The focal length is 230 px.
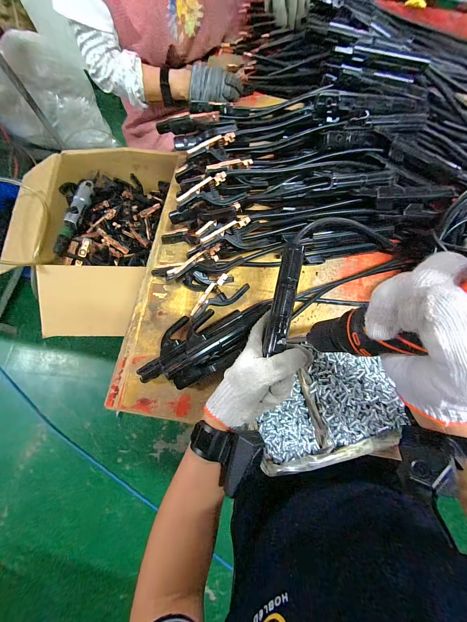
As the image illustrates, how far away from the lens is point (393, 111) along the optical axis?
42.6 centimetres

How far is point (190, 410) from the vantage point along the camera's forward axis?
385mm

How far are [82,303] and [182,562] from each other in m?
0.587

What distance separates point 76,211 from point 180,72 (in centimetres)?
41.6

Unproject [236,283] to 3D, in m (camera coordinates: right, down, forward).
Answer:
(0.005, -0.053, 0.443)

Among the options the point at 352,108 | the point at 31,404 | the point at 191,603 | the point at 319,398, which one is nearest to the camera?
the point at 191,603

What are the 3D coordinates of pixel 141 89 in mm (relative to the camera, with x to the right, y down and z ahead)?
(-212, -514, 536)

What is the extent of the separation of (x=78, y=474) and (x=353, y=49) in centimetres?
172.2

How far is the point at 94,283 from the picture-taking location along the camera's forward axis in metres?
0.629

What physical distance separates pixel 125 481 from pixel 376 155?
4.792 ft

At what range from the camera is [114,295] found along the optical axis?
661 millimetres

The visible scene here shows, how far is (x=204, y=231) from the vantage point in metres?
0.395

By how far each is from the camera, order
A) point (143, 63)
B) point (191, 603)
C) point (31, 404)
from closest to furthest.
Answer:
1. point (191, 603)
2. point (143, 63)
3. point (31, 404)

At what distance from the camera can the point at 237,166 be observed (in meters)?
0.425

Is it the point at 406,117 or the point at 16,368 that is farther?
the point at 16,368

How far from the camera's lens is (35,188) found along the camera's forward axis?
59.7 centimetres

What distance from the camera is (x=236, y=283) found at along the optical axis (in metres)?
0.442

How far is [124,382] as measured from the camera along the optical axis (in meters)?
0.391

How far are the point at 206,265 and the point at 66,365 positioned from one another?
46.44 inches

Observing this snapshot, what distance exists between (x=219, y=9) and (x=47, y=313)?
2.749 ft

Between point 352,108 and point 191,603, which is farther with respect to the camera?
point 352,108

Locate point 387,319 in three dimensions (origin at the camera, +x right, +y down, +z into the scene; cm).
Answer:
(9.5, 0.5, 14.3)
